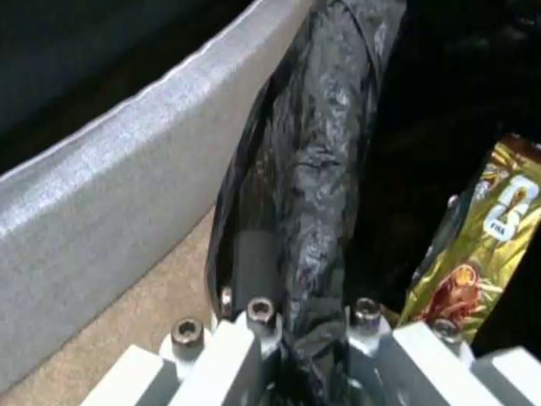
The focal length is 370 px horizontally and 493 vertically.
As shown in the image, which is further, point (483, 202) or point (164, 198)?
point (164, 198)

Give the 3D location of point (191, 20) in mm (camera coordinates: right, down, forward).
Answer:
(-94, -161, 439)

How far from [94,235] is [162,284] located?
0.428 ft

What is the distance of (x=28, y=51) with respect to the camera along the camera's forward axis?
0.301 meters

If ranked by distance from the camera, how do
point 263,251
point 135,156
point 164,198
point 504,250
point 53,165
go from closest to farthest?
point 263,251, point 504,250, point 53,165, point 135,156, point 164,198

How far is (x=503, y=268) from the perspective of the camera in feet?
0.696

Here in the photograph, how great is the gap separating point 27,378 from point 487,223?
18.91 inches

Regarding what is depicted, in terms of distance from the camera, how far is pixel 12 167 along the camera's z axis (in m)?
0.325

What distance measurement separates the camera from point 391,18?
12.8cm

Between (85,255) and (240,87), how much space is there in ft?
0.832

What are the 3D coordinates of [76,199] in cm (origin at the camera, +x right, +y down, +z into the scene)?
(-18.9, -0.2, 35.1)

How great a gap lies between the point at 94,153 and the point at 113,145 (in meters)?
0.019

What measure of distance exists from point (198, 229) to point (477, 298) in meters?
0.409

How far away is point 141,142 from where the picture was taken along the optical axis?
391 millimetres

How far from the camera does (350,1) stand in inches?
5.01

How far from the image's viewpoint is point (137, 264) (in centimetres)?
47.5

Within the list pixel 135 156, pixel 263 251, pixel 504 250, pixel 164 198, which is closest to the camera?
pixel 263 251

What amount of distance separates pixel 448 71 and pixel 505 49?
0.027m

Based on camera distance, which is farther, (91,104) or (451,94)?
(91,104)

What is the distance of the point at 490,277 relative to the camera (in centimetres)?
21.4

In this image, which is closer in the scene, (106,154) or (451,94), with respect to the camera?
(451,94)

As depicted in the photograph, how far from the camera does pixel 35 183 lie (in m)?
0.332

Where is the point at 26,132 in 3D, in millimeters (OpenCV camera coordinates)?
(-220, -47, 324)
